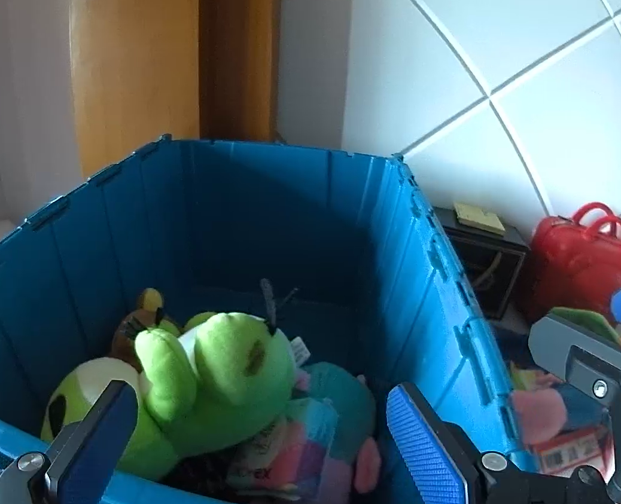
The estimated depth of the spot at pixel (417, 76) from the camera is 0.666 m.
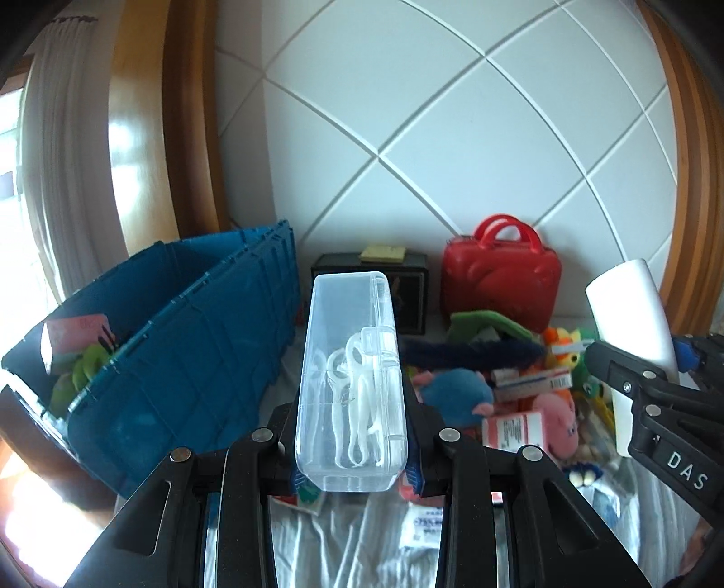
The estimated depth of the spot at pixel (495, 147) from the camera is 0.557 m.
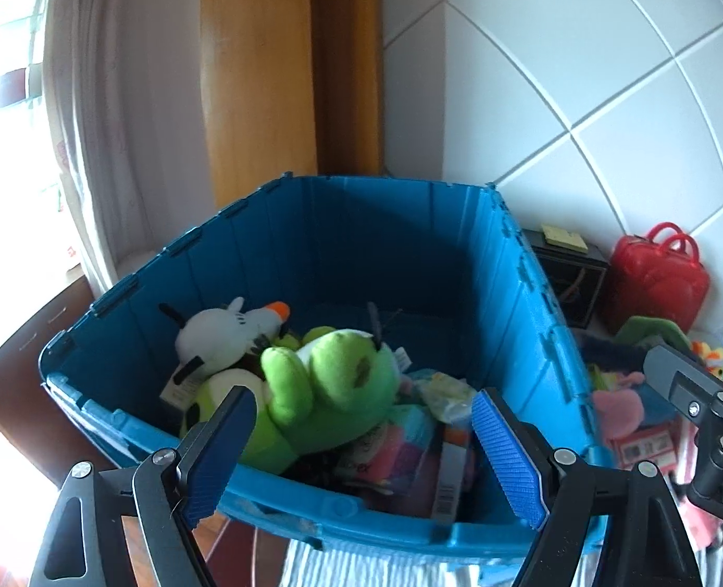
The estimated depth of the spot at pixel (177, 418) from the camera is 0.265 m.
